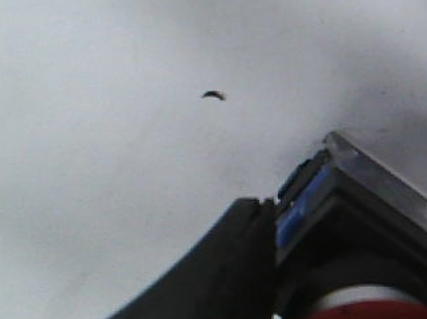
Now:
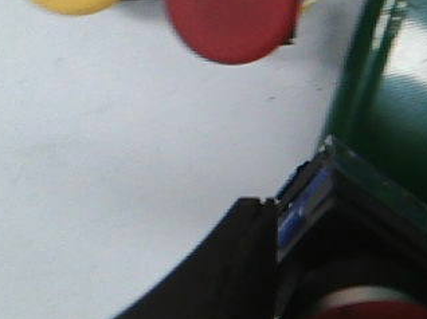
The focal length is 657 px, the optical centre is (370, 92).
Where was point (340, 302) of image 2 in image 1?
on the gripper
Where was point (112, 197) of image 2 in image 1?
out of view
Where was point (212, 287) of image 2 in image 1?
on the gripper
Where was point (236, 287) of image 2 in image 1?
on the gripper
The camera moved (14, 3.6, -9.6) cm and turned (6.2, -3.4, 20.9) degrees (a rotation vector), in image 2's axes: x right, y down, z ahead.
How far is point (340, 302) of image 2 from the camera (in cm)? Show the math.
Match in image 1: it moves with the camera, so can't triangulate
Depth ≈ 10.5 cm
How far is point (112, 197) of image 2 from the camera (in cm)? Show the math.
Match in image 1: out of view, so can't triangulate
Depth ≈ 26.5 cm
